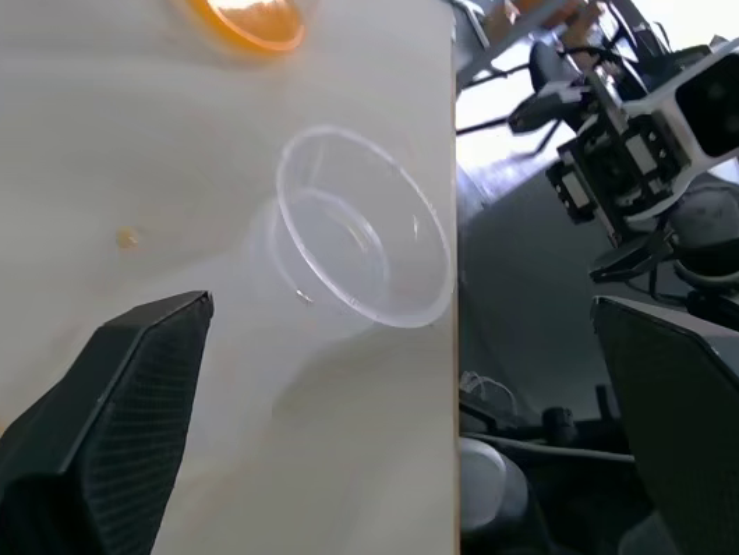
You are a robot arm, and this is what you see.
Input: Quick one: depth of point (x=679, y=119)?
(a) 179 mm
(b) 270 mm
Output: (b)
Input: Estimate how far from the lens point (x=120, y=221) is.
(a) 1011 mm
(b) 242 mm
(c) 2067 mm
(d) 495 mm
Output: (b)
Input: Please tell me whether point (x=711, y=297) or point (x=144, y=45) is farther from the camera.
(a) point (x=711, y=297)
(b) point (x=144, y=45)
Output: (a)
